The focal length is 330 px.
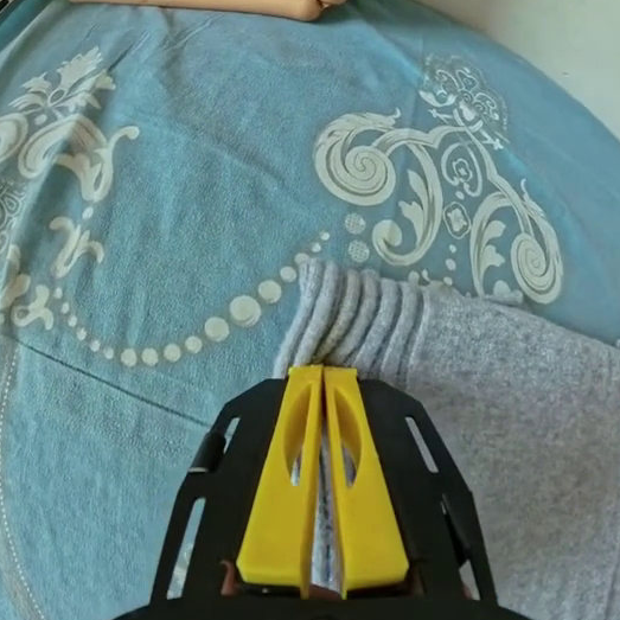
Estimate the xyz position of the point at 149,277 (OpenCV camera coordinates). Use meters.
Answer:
(-0.125, -0.029, 0.248)

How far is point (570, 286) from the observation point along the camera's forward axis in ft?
1.031

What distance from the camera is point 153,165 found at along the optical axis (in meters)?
0.272

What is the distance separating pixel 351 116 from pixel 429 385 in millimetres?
271

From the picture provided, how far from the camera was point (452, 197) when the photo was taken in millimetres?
310

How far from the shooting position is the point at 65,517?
0.618ft

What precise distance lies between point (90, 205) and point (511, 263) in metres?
0.398

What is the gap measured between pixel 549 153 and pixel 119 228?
0.505m

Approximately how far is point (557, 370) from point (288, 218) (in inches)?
10.72

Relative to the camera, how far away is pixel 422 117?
13.11 inches

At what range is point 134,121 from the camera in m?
0.281

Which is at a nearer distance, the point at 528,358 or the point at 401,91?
the point at 528,358

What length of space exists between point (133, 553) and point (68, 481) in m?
0.077

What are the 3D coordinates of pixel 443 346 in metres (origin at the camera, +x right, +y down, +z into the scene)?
(0.101, 0.025, 0.238)

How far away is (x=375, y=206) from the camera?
29.3cm

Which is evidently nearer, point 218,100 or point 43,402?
point 43,402

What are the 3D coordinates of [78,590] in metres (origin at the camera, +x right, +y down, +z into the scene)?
(-0.202, 0.220, 0.170)

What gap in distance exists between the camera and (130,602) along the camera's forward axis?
176 mm

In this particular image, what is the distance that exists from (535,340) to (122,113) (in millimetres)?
442

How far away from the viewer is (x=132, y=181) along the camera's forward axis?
266 millimetres
